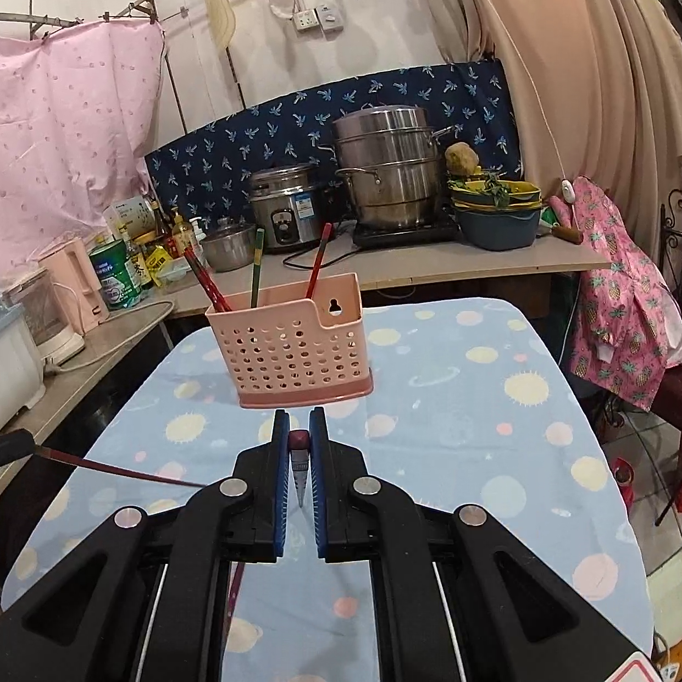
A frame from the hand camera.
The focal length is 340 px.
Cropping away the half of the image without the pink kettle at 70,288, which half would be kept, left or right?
left

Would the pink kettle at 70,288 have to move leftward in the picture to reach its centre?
no

